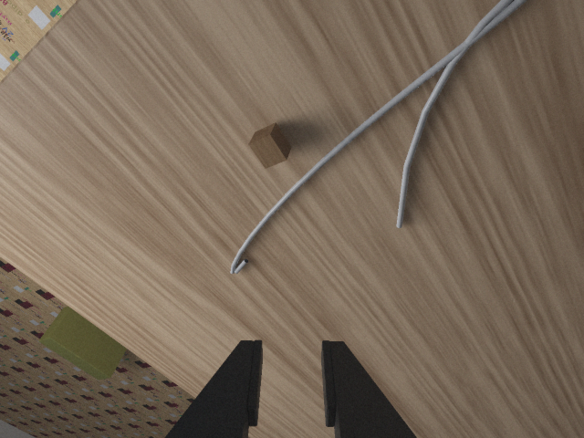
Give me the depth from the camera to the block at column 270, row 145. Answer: It's about 12.0 inches away.
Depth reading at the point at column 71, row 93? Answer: Maybe 13.1 inches.
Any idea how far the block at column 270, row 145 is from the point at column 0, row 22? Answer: Roughly 47.9 inches.
